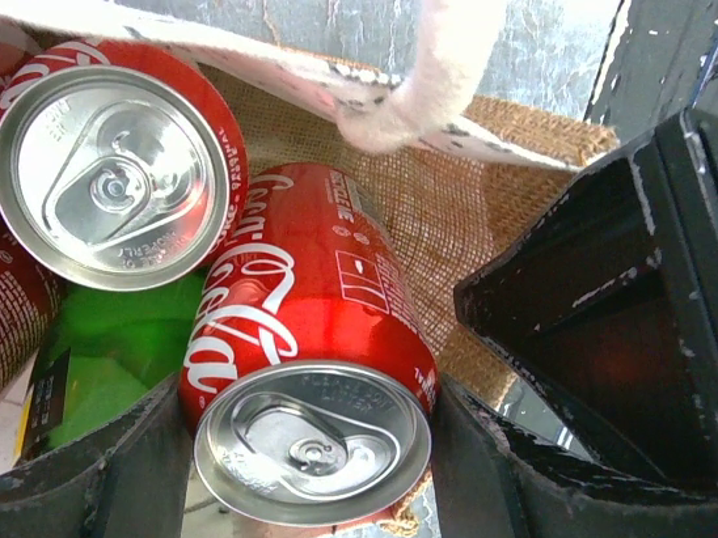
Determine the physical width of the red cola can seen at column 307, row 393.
5.6 centimeters.
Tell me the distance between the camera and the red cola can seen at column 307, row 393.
10.8 centimeters.
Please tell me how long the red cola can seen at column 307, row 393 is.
10.5 centimeters.
